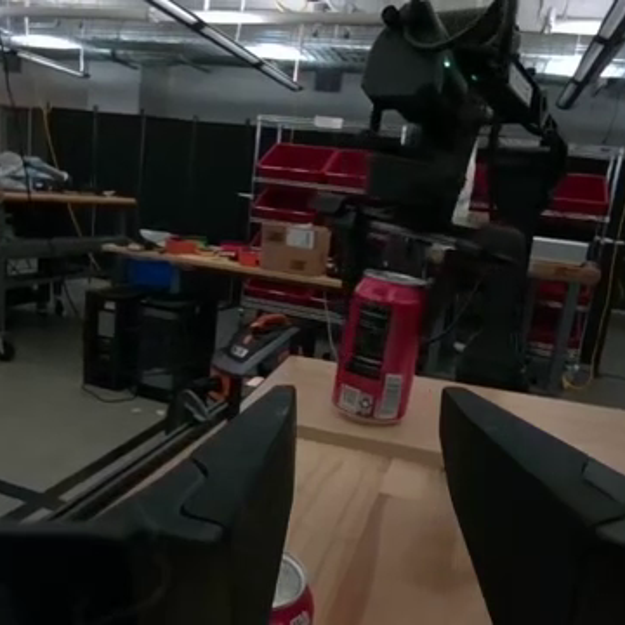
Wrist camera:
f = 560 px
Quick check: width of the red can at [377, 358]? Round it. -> 6 centimeters.
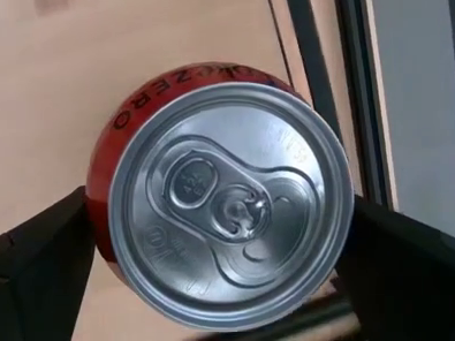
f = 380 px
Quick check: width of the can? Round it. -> 6 centimeters.
